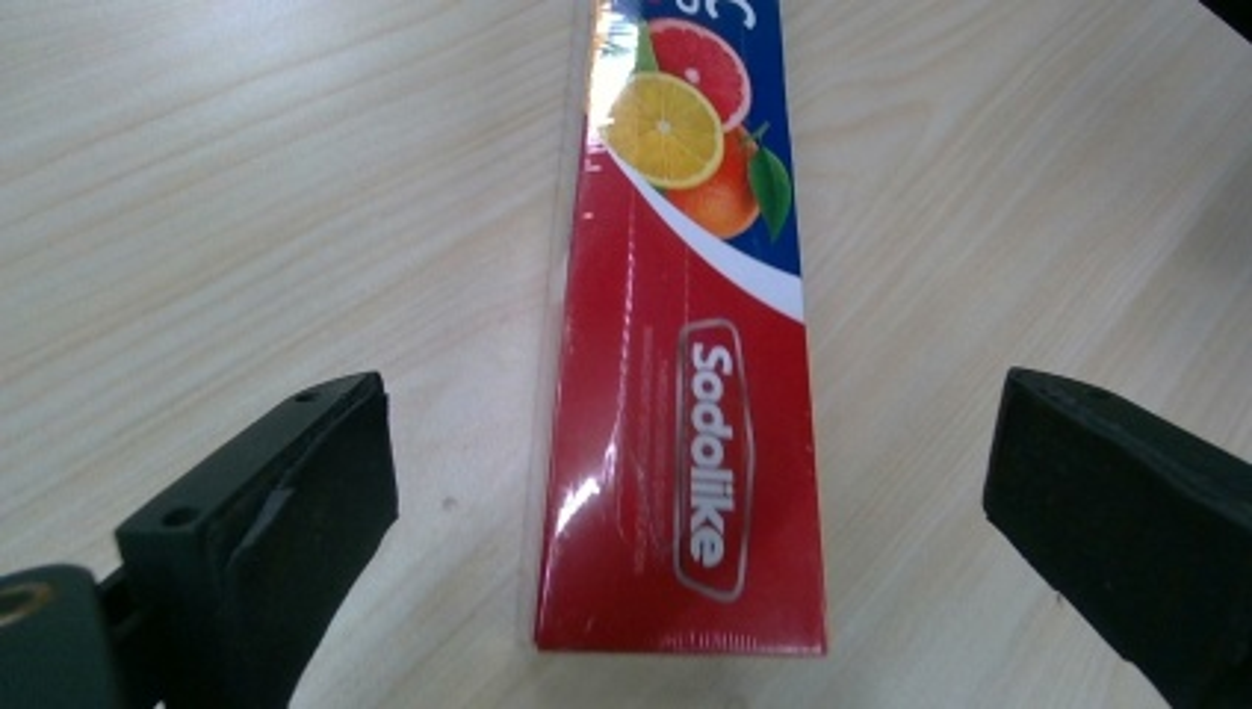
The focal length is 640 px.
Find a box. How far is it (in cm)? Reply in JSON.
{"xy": [680, 565], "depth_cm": 11.4}
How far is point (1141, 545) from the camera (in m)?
0.069
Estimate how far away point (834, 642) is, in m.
0.163
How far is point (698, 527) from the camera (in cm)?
11.6
